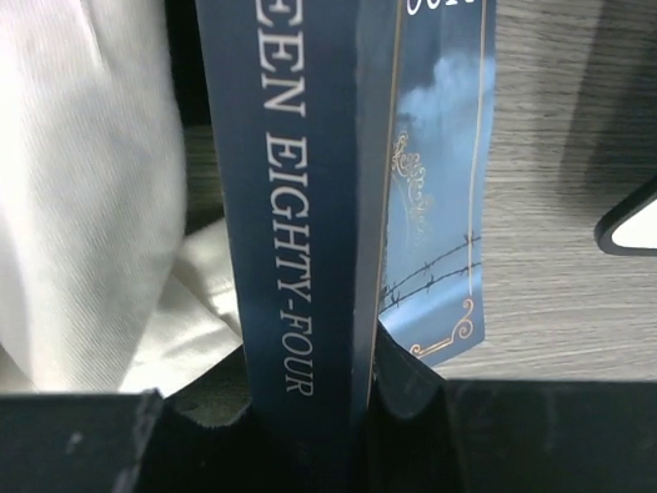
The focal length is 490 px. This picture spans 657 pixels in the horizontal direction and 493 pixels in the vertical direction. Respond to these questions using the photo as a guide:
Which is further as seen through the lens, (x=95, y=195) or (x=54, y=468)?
(x=95, y=195)

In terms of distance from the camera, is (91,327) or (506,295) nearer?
(91,327)

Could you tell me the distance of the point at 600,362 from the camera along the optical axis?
0.845 ft

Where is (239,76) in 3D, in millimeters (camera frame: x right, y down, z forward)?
(-9, -17, 48)

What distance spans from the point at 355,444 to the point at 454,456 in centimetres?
4.1

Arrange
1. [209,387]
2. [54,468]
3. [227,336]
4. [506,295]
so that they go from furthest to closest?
[506,295] → [227,336] → [209,387] → [54,468]

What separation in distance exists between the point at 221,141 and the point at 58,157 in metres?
0.064

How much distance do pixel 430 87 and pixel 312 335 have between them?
10.4 centimetres

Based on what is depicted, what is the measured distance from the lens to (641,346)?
26.1cm

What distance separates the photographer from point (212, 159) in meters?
0.165

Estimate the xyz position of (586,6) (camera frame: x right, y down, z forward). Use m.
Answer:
(0.096, -0.089, 0.180)

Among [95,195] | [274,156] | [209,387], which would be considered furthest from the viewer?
[95,195]

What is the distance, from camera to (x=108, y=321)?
0.376 feet

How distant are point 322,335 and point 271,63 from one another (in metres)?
0.035

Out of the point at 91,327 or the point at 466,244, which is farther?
the point at 466,244

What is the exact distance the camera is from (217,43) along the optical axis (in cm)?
4.7

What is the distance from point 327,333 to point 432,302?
0.434 ft

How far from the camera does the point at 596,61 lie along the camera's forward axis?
0.189 m

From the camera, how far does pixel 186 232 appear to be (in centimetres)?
17.0

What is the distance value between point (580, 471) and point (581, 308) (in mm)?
236

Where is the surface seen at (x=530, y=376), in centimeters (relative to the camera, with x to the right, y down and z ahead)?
(10.3, 6.6, 24.8)

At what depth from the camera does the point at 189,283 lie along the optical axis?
16.5 centimetres

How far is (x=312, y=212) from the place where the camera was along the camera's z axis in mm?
54
